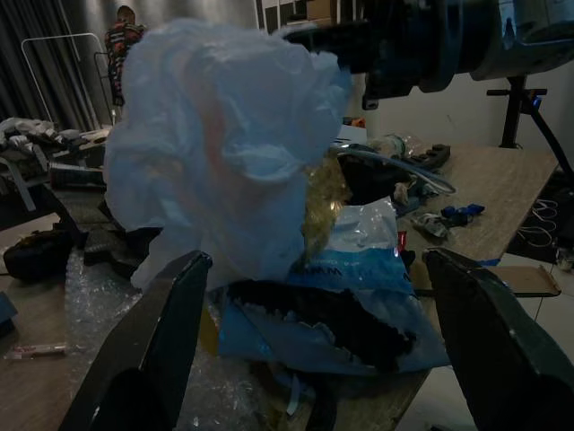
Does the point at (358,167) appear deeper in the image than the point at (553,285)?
yes
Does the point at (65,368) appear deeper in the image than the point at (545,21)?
yes
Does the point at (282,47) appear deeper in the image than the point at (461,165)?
no
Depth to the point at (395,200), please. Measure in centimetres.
roughly 50.7 cm
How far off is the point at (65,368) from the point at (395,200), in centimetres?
roughly 42.4 cm
